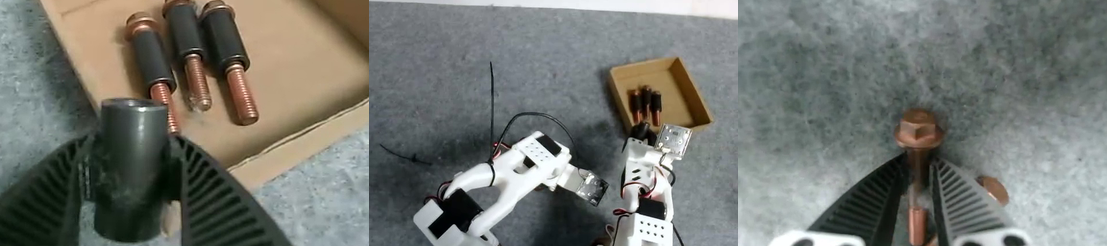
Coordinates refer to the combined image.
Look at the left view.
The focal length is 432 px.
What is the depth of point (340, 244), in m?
0.172
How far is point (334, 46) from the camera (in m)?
0.238
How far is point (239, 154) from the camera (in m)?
0.199
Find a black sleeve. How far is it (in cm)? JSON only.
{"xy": [128, 160], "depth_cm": 10.8}
